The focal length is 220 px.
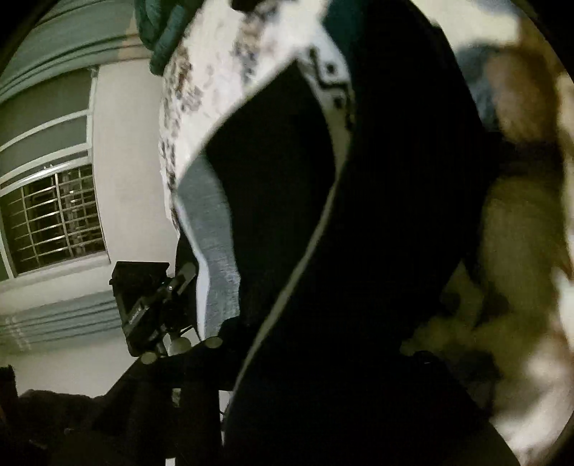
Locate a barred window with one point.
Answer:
[53, 222]

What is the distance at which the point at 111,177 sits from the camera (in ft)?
3.14

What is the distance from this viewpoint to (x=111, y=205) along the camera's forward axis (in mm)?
1021

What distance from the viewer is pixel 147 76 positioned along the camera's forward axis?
0.79m

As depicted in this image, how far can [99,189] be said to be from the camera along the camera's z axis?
0.94 metres

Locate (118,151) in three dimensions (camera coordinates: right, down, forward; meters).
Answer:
(-0.962, -0.526, 0.916)

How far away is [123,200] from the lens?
41.38 inches

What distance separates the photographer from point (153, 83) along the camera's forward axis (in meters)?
0.82

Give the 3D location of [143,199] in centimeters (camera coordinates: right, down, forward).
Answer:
(-85.3, -26.4, 110.7)

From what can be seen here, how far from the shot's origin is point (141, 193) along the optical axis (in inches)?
42.77

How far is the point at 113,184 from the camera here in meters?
0.98
